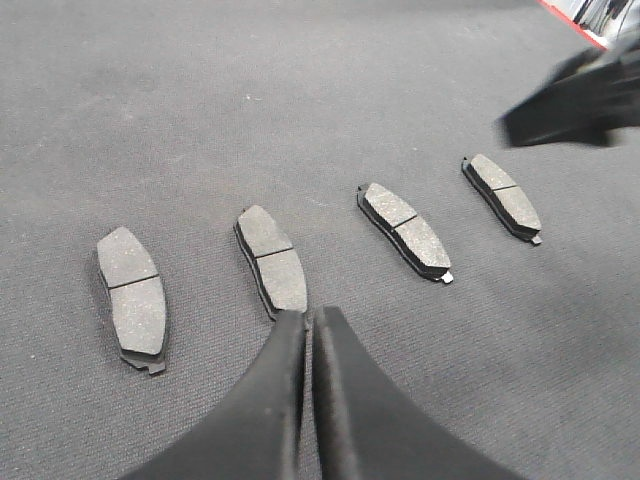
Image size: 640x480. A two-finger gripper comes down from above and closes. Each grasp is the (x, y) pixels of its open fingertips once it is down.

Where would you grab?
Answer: [[89, 306], [176, 283]]

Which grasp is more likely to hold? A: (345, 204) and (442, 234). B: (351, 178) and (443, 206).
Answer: A

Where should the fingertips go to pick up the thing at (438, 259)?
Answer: [[363, 239], [430, 212]]

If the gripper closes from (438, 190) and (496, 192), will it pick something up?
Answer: No

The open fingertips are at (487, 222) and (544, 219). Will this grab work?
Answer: Yes

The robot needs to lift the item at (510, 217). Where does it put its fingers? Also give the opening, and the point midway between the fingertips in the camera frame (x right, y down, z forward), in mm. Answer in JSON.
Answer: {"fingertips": [[472, 202], [529, 195]], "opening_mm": 70, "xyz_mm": [187, -19, 479]}

